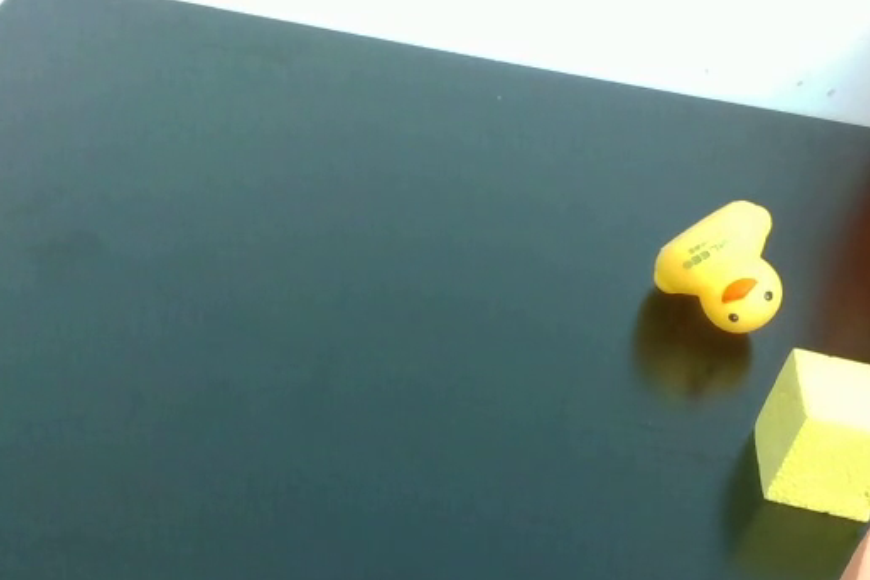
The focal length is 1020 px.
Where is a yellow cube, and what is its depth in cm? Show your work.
Location: (837, 424)
Opposite edges: (821, 512), (854, 362)
Size in pixels = √((854 − 821)² + (512 − 362)²) = 154 px
Physical size ≈ 4.9 cm
Depth = focal length × physical size ÷ size in pixels = 1020 × 4.9 ÷ 154 = 32.5 cm
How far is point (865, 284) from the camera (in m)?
0.452
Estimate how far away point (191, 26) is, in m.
0.531
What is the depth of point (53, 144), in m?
0.416
